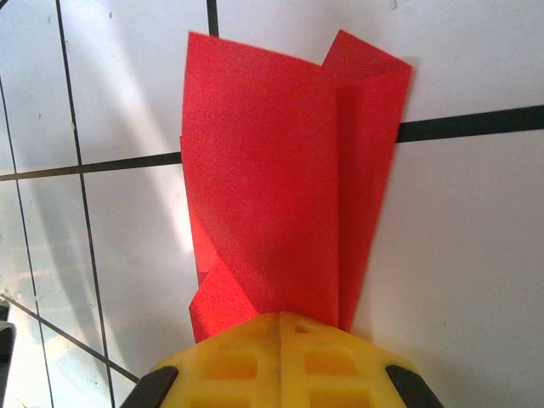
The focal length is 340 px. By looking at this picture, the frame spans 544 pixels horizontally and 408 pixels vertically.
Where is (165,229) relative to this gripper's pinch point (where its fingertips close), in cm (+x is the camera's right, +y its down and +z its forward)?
(-4.2, -2.6, 3.2)

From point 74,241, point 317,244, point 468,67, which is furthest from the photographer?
point 74,241

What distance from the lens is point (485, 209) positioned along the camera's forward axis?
0.202 feet

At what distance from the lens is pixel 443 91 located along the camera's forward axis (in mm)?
63

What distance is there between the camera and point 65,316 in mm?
202

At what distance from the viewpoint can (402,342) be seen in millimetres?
75

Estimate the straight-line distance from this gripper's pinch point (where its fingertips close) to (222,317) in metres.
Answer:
0.025

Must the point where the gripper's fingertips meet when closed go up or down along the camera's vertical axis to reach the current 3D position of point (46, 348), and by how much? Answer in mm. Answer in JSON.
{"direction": "down", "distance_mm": 65}

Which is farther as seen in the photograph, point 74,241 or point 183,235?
point 74,241

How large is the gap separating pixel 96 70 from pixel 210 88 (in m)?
0.075

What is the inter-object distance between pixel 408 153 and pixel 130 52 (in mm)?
108

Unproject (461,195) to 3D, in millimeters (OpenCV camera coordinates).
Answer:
(36, -2, 64)

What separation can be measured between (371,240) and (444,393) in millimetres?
36

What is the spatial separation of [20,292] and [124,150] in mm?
199

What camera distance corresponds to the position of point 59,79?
16.2cm

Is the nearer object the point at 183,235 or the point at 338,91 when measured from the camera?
the point at 338,91

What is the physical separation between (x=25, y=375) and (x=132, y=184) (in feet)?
0.832

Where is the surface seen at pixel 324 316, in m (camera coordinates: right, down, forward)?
(0.013, 0.028, 0.085)

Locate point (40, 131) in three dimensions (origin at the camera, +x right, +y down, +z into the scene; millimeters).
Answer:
(-130, -43, 186)

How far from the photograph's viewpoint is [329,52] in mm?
75

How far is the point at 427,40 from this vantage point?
0.209 ft

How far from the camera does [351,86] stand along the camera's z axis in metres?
0.073

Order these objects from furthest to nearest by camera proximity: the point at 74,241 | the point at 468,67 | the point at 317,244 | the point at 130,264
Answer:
the point at 74,241 > the point at 130,264 > the point at 317,244 > the point at 468,67

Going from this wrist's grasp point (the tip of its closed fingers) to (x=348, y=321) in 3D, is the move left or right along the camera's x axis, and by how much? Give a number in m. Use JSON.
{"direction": "right", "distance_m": 0.017}

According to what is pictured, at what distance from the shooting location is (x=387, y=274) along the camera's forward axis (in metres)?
0.075

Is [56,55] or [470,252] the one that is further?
[56,55]

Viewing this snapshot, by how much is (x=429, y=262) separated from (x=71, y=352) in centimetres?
22.0
